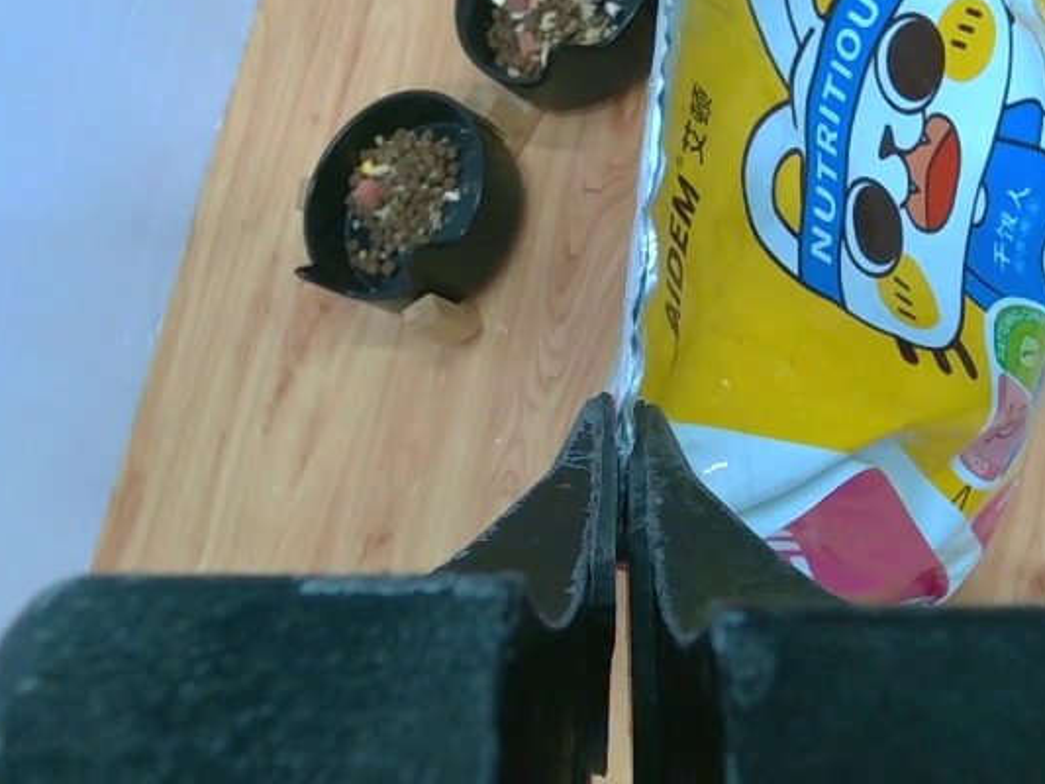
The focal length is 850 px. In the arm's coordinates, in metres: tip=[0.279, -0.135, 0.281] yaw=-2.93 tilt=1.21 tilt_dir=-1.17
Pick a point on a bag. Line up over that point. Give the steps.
Bag: at (857, 259)
Going straight down, the gripper lands at: (895, 504)
Offset right in the picture ≈ 0.028 m (measured in the arm's xy plane; from this camera angle, the point appears left of the landing spot)
Offset up in the picture ≈ 0.049 m
Picture right, in the arm's axes = (cos(yaw), sin(yaw)) = (cos(-2.93), sin(-2.93)) = (-0.978, -0.210)
Picture up, in the arm's axes = (-sin(yaw), cos(yaw)) = (0.210, -0.978)
Move = offset right × picture right + offset up × picture up = 0.028 × (-0.978, -0.210) + 0.049 × (0.210, -0.978) = (-0.017, -0.054) m
Target = tip + move = (0.279, -0.135) + (-0.017, -0.054) = (0.262, -0.189) m
Length of the move = √((-0.017)² + (-0.054)²) = 0.057 m
Already lined up (within 0.02 m)? 0.057 ≥ 0.02, so no
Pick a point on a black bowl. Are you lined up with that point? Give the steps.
Black bowl: at (447, 269)
Going straight down, the gripper lands at: (895, 504)
Offset right in the picture ≈ -0.217 m
Offset up in the picture ≈ 0.125 m
Picture right, in the arm's axes = (cos(yaw), sin(yaw)) = (cos(-2.93), sin(-2.93)) = (-0.978, -0.210)
Picture up, in the arm's axes = (-sin(yaw), cos(yaw)) = (0.210, -0.978)
Move = offset right × picture right + offset up × picture up = -0.217 × (-0.978, -0.210) + 0.125 × (0.210, -0.978) = (0.238, -0.077) m
Target = tip + move = (0.279, -0.135) + (0.238, -0.077) = (0.517, -0.212) m
Length of the move = √(0.238² + (-0.077)²) = 0.250 m
Lined up (within 0.02 m)? 0.250 ≥ 0.02, so no
